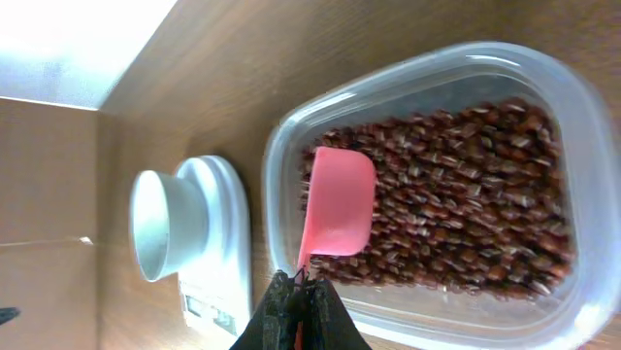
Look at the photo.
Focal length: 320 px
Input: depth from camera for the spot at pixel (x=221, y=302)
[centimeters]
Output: 35.4 centimeters.
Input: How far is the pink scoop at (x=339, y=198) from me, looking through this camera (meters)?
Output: 0.115 meters.
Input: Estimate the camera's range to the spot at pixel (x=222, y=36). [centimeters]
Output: 41.6 centimeters.
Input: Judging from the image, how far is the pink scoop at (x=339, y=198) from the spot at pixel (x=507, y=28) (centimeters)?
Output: 14.7 centimeters.
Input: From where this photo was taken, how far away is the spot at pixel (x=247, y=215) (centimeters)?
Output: 34.3 centimeters.
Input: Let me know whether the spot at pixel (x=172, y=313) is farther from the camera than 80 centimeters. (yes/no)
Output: No.
